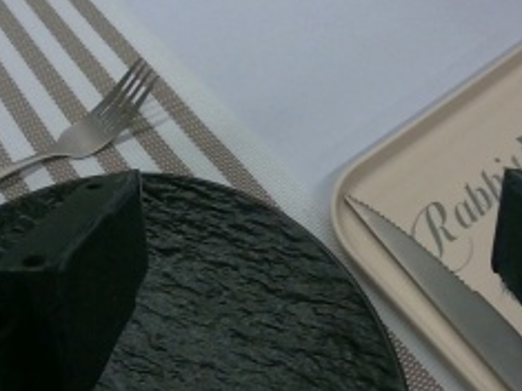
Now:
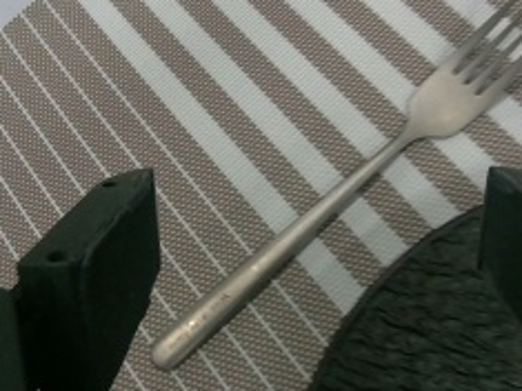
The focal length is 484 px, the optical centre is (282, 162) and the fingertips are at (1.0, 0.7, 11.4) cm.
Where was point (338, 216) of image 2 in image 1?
out of view
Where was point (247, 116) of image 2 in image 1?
out of view
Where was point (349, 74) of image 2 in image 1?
[26, 110]
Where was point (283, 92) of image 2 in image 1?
out of view
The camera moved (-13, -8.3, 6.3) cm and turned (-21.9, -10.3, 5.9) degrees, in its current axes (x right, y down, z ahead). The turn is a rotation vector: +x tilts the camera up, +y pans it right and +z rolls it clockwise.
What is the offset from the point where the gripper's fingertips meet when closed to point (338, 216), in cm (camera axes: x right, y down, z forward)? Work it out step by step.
Same point in image 1: out of view, so can't triangulate
Depth by eye ≈ 18.7 cm
Right of the camera = (x - centre x) · depth / focal length = (338 - 282) · 18.7 / 484 = 2.2 cm
Down from the camera = (y - centre y) · depth / focal length = (216 - 162) · 18.7 / 484 = 2.1 cm
Offset = (right, down, depth) - fingertips = (2.2, 2.1, 18.7) - (1.0, 0.7, 11.4) = (1.2, 1.4, 7.3) cm
Between the fingers? no
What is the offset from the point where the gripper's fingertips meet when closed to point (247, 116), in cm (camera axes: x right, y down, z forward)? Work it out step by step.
Same point in image 1: out of view, so can't triangulate
Depth by eye ≈ 20.2 cm
Right of the camera = (x - centre x) · depth / focal length = (247 - 282) · 20.2 / 484 = -1.5 cm
Down from the camera = (y - centre y) · depth / focal length = (116 - 162) · 20.2 / 484 = -1.9 cm
Offset = (right, down, depth) - fingertips = (-1.5, -1.9, 20.2) - (1.0, 0.7, 11.4) = (-2.5, -2.6, 8.8) cm
Between the fingers? no
